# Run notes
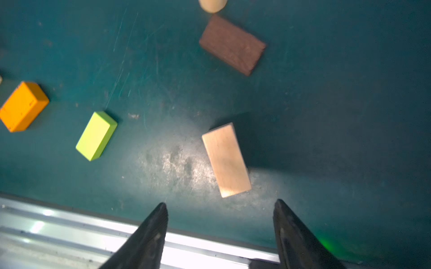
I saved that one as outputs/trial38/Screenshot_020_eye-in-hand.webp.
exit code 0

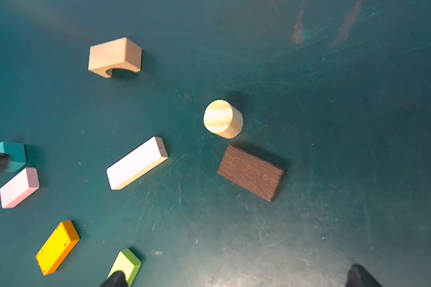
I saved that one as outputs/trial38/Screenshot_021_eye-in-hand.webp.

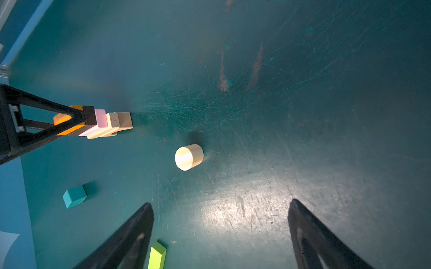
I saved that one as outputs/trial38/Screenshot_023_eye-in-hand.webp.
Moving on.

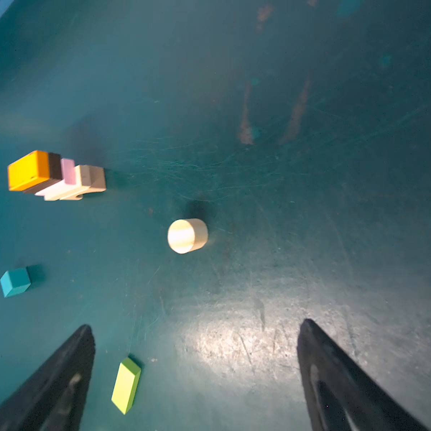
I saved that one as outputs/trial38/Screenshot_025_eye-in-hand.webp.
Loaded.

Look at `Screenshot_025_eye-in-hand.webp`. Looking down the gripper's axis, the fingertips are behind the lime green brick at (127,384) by ten centimetres.
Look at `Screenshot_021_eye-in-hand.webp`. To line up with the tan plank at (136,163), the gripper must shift left.
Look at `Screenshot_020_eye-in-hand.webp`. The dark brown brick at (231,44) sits thirteen centimetres from the gripper's fingertips.
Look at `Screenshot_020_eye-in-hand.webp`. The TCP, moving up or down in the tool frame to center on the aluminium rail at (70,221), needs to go twelve centimetres down.
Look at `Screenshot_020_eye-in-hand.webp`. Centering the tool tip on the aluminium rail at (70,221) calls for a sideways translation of twenty centimetres left.
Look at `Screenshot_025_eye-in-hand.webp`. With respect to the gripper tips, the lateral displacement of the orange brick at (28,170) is seventeen centimetres left.
